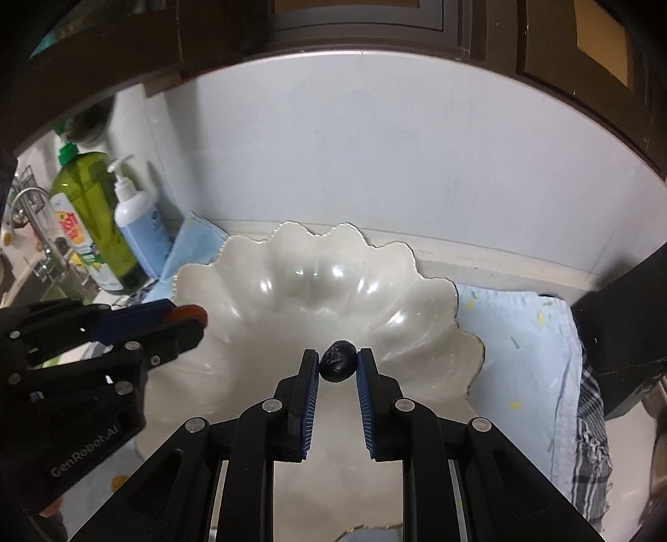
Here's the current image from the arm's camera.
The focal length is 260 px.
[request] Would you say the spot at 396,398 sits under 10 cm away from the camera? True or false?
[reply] true
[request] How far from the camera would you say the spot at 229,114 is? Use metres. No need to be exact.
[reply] approx. 0.20 m
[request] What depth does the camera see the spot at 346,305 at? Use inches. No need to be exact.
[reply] approx. 10 in
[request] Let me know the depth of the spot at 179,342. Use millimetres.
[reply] approx. 111 mm
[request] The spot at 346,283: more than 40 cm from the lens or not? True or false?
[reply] false
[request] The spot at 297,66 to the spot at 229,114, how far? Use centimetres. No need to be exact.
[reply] approx. 8 cm
